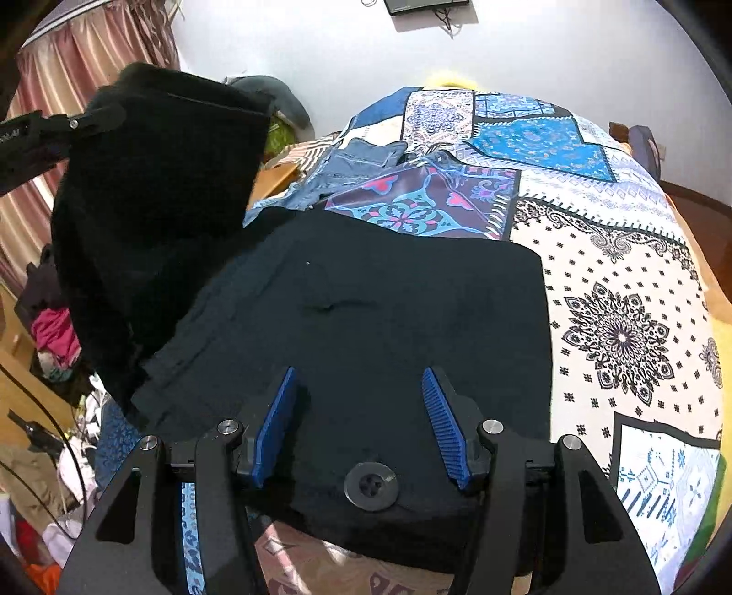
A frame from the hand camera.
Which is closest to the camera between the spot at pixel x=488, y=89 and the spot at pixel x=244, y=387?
the spot at pixel x=244, y=387

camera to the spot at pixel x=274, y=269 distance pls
8 inches

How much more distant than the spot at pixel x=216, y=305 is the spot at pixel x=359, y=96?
43 inches

